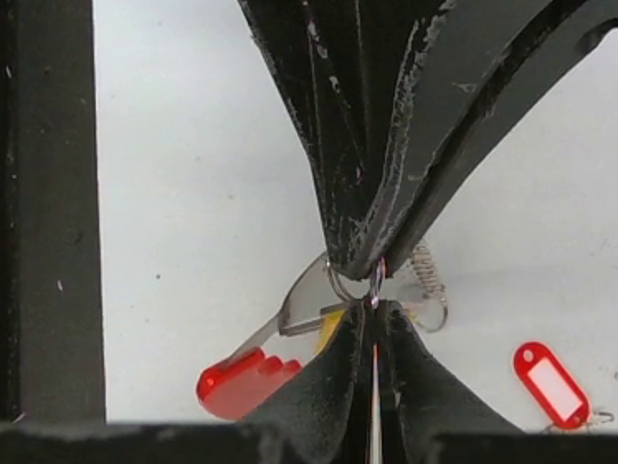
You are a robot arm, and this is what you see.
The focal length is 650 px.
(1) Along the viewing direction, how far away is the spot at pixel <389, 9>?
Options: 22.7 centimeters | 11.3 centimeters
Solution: 11.3 centimeters
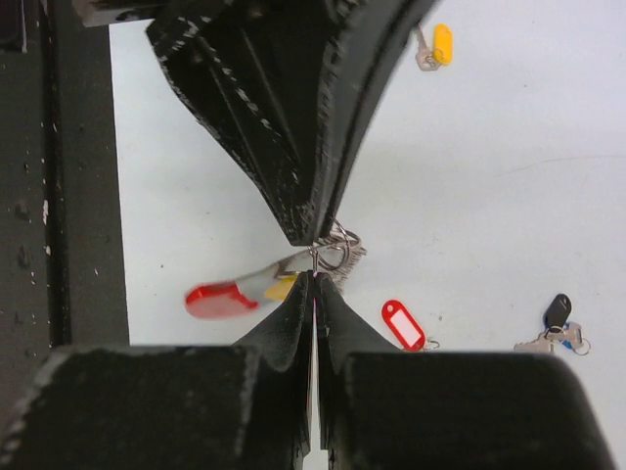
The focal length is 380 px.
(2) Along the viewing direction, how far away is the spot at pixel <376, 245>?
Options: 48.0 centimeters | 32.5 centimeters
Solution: 32.5 centimeters
